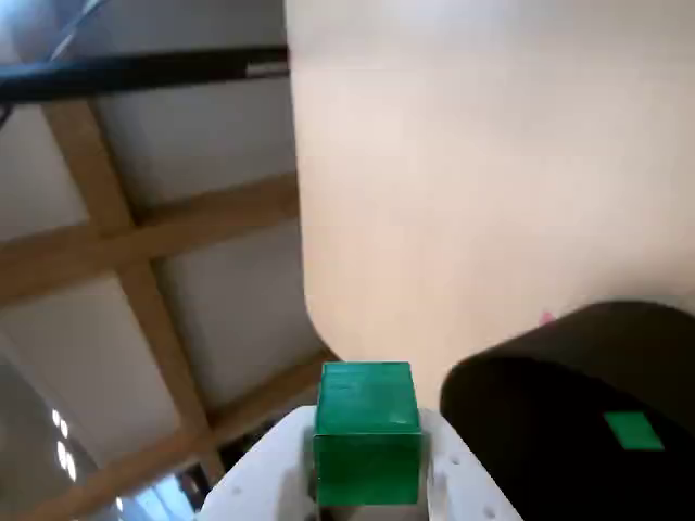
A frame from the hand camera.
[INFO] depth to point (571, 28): 16cm
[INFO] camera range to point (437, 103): 23cm
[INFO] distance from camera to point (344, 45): 29cm
